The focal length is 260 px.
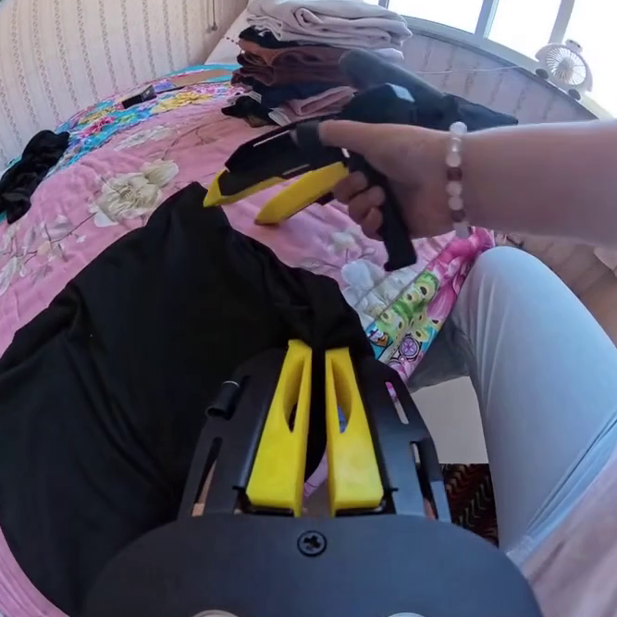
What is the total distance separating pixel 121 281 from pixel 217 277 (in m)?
0.123

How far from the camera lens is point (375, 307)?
301 millimetres

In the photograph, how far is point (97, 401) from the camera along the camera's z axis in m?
0.194

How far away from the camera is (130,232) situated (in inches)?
11.75

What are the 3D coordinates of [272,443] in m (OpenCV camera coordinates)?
(-0.011, 0.040, 0.070)

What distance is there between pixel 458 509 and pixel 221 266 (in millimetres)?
496

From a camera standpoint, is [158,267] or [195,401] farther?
[158,267]

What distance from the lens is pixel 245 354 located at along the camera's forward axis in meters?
0.232

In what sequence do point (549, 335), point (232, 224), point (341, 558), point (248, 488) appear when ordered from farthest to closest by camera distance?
point (232, 224), point (549, 335), point (248, 488), point (341, 558)

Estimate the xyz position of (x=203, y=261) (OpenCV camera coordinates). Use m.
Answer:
(-0.114, -0.052, 0.270)

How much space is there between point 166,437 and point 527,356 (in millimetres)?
398

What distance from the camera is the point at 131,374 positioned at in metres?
0.211

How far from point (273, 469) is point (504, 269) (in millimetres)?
433

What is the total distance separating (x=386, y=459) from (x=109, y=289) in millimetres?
326

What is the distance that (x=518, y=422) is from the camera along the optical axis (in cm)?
21.8

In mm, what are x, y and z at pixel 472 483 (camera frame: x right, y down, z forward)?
(279, 292, 322)

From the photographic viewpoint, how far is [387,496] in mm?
56

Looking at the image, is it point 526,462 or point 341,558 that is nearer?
point 341,558

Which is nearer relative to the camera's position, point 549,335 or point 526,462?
point 526,462

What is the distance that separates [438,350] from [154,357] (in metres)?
0.482

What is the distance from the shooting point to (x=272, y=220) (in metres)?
0.327

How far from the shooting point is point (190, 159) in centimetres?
46.3

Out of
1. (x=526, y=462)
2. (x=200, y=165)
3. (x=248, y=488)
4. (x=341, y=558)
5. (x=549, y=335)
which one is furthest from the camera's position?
(x=200, y=165)
